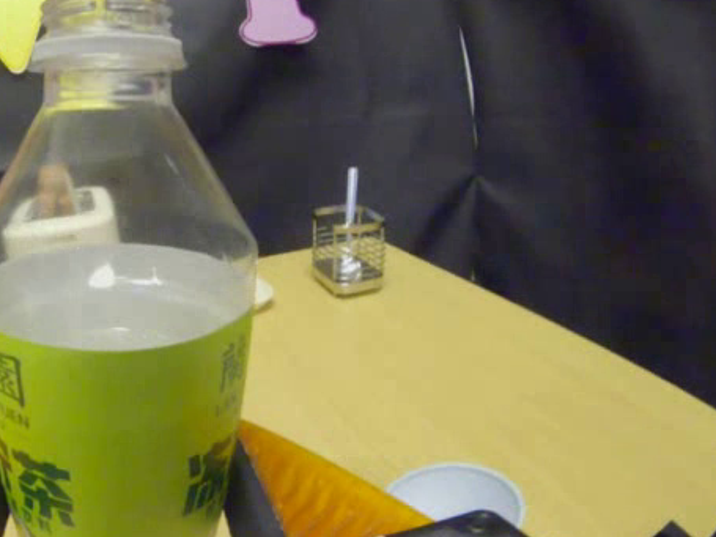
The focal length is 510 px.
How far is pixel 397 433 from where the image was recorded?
14.68 inches

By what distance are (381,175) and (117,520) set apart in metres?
0.980

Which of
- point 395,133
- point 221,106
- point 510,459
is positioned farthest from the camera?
point 395,133

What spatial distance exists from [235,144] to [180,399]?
0.806 m

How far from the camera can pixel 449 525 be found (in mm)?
90

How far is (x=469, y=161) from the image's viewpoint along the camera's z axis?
1.121m

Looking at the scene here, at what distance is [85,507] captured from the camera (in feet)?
0.287

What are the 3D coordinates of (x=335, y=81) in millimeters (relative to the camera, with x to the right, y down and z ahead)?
(-18, -401, 919)

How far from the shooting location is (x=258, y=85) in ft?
2.713

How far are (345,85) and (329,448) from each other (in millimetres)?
793

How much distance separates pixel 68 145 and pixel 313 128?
34.27 inches

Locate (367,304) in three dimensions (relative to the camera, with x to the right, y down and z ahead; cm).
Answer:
(1.3, 4.9, 61.1)

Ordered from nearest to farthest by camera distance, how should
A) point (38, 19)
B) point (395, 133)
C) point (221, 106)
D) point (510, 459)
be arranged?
point (510, 459) < point (38, 19) < point (221, 106) < point (395, 133)

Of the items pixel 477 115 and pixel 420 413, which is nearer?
pixel 420 413

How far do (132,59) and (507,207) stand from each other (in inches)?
43.49

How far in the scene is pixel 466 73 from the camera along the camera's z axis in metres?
1.067

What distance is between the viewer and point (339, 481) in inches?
4.52

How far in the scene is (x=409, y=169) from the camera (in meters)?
1.062

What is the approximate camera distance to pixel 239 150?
837 millimetres

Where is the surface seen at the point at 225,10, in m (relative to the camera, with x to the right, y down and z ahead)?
(-0.185, -0.503, 0.745)

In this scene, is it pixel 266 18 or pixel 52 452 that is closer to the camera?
pixel 52 452

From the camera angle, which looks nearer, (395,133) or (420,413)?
(420,413)

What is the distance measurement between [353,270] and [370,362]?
17.9cm
